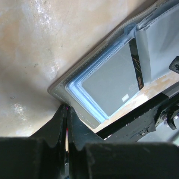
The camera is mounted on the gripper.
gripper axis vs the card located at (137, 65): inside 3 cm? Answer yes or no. no
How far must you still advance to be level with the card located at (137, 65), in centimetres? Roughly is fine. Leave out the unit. 3
